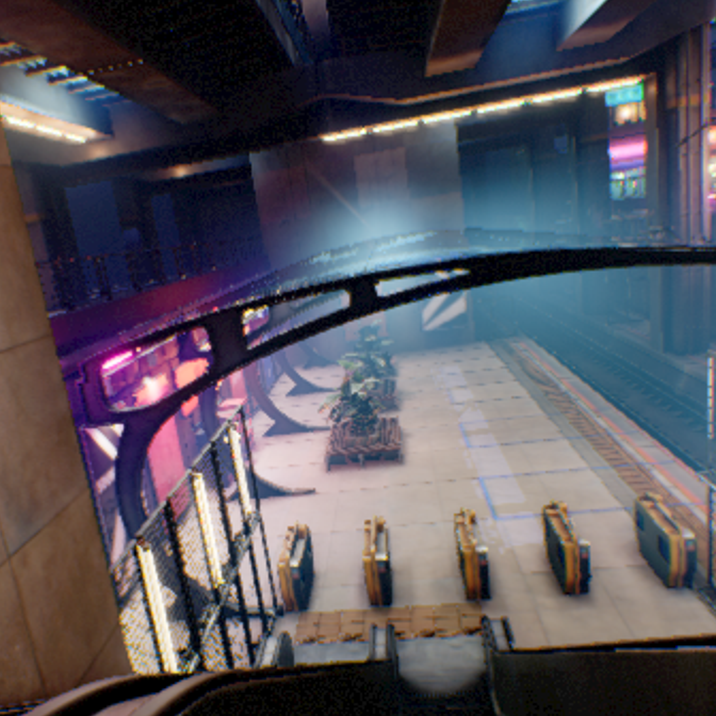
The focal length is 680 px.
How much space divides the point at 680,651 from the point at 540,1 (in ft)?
99.7

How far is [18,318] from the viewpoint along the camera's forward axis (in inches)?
218

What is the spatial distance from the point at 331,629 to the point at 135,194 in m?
40.3

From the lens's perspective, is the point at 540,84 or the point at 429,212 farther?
the point at 429,212

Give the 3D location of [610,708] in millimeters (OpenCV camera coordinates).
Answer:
(1312, 1854, 3628)

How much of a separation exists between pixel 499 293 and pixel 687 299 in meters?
41.3

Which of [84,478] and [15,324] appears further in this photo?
[84,478]

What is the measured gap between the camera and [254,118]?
31888 millimetres

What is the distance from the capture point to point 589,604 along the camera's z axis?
1408 cm

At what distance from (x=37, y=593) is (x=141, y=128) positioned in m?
30.7

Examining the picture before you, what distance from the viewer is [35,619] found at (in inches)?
201

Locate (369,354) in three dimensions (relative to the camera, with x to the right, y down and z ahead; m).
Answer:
(0.39, -0.06, 31.62)

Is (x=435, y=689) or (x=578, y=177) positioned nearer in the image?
(x=435, y=689)

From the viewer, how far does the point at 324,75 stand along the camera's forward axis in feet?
104

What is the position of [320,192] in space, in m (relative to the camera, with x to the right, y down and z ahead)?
(-2.49, -9.92, 42.43)

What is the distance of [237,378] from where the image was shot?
1189 inches

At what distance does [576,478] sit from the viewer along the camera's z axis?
2060cm

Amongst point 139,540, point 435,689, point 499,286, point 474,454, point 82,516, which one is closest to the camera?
point 82,516

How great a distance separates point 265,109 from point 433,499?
20415 millimetres

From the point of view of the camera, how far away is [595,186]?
46136 mm

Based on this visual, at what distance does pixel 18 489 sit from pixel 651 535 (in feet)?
44.3

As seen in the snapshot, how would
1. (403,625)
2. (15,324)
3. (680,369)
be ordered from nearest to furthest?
1. (15,324)
2. (403,625)
3. (680,369)

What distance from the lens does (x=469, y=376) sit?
115 feet
